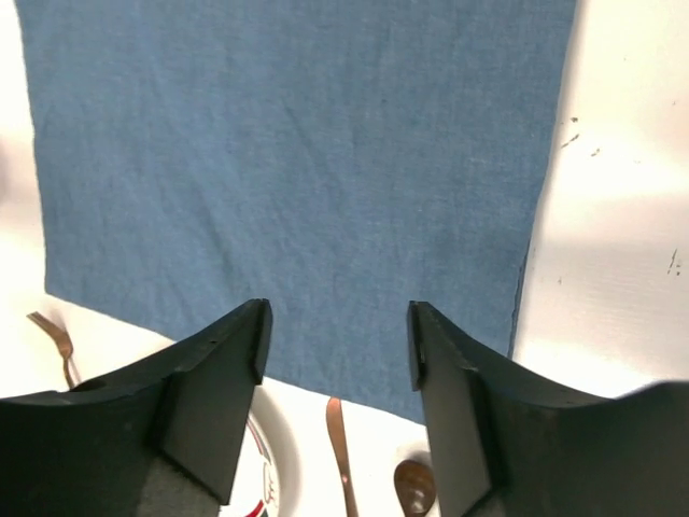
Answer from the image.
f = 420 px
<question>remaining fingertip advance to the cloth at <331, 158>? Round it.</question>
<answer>Looking down the gripper's axis, the fingertips are behind the cloth at <331, 158> by 16 centimetres.</answer>
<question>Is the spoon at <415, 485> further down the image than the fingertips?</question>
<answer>Yes.</answer>
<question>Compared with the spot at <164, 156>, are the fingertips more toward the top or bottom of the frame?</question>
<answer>The fingertips are nearer the bottom of the frame than the spot at <164, 156>.</answer>
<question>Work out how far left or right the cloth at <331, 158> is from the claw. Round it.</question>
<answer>For the fingers to line up with the cloth at <331, 158>, the hand should shift 1 centimetre left.</answer>
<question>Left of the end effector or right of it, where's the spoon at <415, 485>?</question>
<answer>To bring the tool in line with the spoon at <415, 485>, nudge it right.</answer>
